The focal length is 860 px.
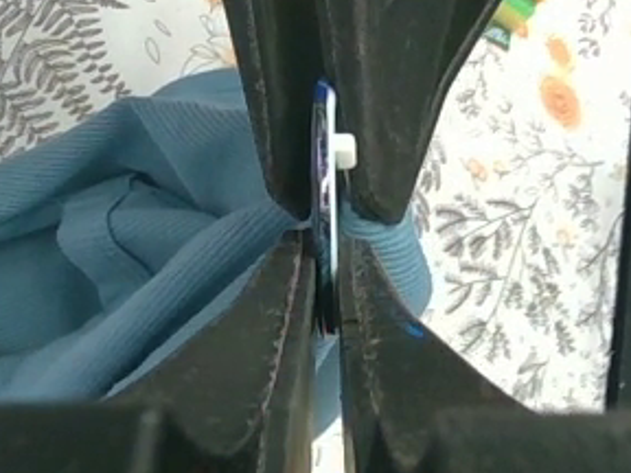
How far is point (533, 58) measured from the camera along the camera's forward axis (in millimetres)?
526

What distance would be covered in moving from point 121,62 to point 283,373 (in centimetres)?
27.6

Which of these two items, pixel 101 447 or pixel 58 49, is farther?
pixel 58 49

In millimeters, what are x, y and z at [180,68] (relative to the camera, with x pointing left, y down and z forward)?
(57, -72, 363)

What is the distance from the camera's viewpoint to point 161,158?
252mm

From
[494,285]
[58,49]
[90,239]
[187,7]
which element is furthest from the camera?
[494,285]

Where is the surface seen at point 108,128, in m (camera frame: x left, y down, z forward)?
(0.061, -0.032, 0.254)

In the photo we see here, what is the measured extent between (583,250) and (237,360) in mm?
426

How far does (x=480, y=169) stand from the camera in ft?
1.500

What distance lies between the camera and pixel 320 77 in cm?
15.5

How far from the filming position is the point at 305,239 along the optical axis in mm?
140

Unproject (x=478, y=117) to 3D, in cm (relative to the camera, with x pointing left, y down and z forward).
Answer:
(-9.1, -6.7, 47.3)

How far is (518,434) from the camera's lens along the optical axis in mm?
37

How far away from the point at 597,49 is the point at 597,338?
0.216 meters

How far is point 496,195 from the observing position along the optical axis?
1.501 ft

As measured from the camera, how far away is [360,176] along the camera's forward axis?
0.143m

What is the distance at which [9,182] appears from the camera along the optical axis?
261 millimetres

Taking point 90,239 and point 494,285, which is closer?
point 90,239

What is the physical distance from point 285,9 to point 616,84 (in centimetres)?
48.0

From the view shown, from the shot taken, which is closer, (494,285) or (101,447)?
(101,447)

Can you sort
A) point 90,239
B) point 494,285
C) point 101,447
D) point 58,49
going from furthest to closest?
1. point 494,285
2. point 58,49
3. point 90,239
4. point 101,447

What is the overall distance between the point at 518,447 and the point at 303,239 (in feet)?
0.354
